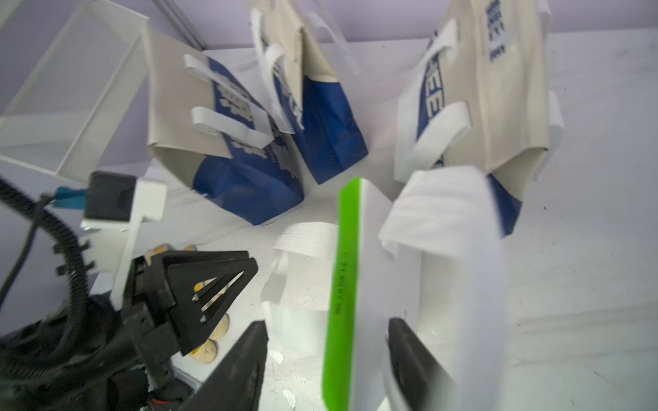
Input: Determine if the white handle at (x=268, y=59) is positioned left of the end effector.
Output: Yes.
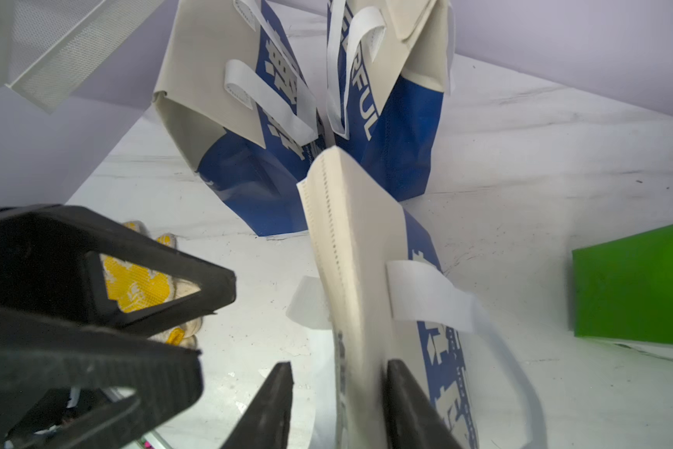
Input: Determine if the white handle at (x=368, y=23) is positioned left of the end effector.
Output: No.
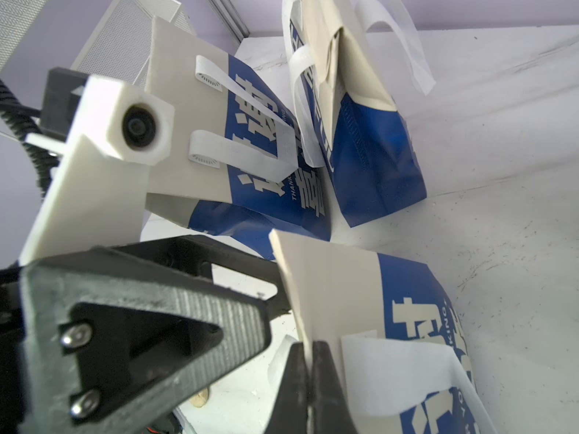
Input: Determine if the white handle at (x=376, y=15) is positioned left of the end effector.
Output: No.
